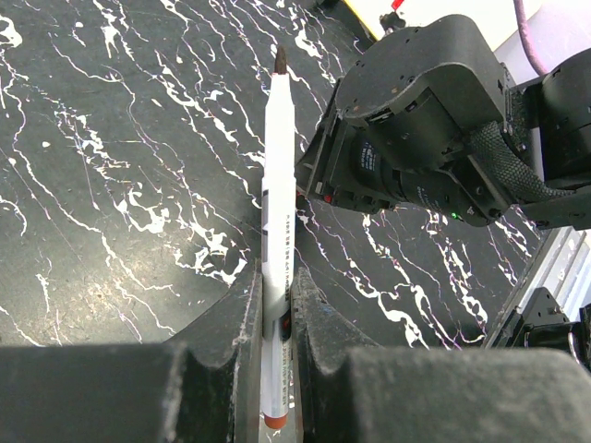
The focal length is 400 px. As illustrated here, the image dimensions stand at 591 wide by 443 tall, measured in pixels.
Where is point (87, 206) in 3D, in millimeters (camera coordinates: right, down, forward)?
(-160, -12, 301)

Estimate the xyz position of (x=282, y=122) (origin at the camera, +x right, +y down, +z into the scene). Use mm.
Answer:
(-4, -27, 109)

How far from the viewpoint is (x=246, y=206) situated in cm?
37.2

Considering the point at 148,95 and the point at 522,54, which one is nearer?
the point at 148,95

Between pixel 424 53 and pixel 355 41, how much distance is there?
15.77 inches

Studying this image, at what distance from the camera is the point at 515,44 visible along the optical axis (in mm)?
592

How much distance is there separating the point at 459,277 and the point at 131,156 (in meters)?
0.39

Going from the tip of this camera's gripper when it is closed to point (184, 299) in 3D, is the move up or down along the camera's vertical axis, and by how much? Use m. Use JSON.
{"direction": "down", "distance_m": 0.042}

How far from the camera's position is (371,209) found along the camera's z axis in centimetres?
34.5

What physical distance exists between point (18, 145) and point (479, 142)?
0.31 metres

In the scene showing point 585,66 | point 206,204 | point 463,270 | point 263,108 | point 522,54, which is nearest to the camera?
point 585,66

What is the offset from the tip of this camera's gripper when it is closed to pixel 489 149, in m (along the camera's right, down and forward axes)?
(0.102, -0.055, 0.048)

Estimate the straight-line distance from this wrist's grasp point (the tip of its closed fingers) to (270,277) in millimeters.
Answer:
25

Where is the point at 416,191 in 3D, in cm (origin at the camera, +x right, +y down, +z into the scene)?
(7.5, -1.9, 25.1)

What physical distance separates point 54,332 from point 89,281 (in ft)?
0.13

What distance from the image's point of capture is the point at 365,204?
0.34 m

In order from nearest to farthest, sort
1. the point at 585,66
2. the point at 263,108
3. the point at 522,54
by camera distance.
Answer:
1. the point at 585,66
2. the point at 263,108
3. the point at 522,54

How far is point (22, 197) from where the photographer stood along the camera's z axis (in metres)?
0.28

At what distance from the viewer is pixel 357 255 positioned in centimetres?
41.9

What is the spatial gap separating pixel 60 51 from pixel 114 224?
0.528 feet

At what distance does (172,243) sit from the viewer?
1.067ft

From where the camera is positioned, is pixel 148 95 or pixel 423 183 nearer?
pixel 423 183

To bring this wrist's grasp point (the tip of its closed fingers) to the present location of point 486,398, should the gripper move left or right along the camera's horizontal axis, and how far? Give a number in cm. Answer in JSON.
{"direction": "right", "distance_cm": 2.2}

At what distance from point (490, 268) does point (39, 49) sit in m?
0.55

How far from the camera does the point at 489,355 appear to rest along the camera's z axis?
0.111 feet

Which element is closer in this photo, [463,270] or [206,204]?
[206,204]

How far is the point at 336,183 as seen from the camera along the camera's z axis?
1.009 feet
